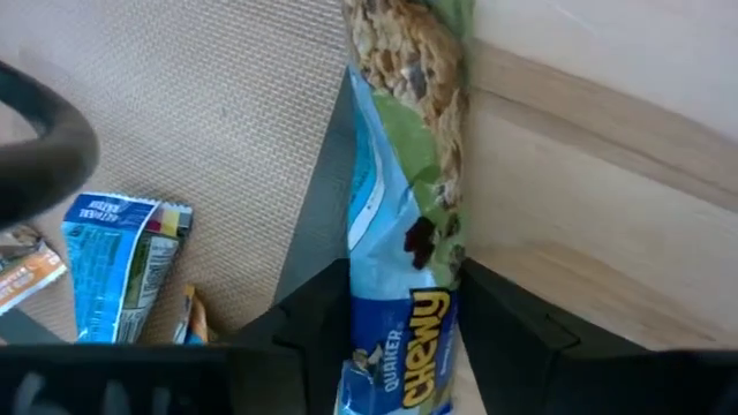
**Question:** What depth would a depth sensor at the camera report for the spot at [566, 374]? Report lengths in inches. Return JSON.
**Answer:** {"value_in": 2.2}

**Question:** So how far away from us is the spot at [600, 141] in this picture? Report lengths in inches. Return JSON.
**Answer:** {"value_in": 3.7}

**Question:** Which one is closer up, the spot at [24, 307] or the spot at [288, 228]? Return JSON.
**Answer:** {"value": "spot at [288, 228]"}

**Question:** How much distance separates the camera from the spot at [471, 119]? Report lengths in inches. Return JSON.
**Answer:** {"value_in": 4.1}

